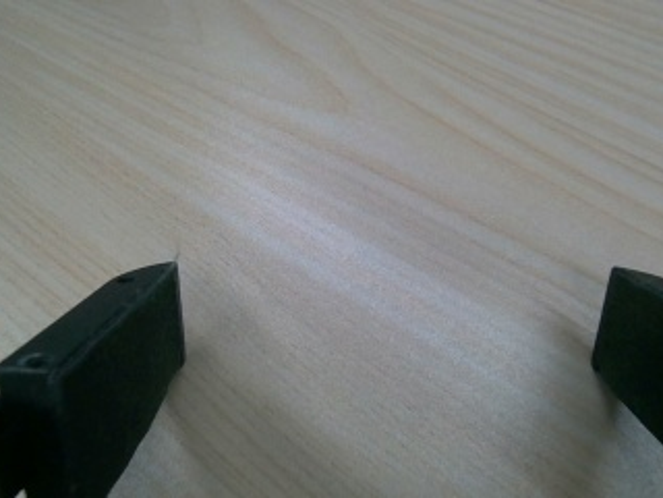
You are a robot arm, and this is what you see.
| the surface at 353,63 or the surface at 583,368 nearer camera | The surface at 583,368 |
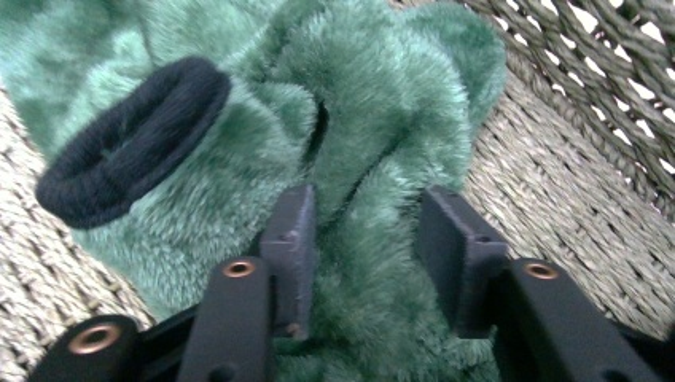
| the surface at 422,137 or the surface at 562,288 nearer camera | The surface at 562,288 |
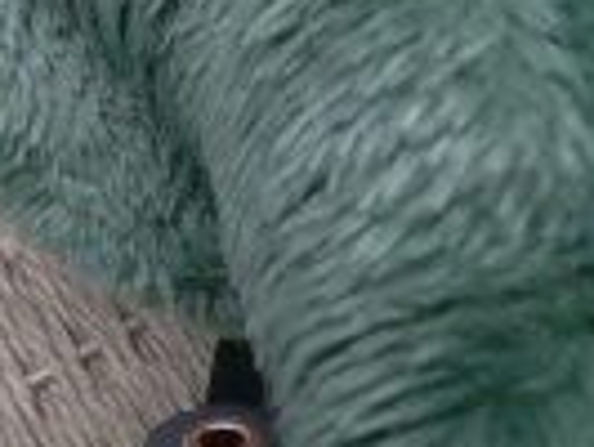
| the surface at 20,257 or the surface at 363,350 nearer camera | The surface at 363,350 |
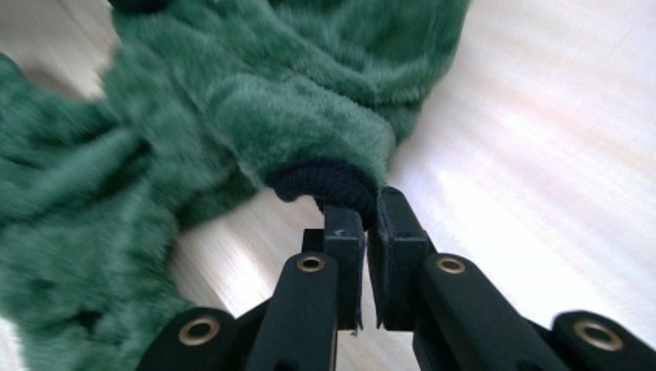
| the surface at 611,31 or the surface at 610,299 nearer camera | The surface at 610,299 |
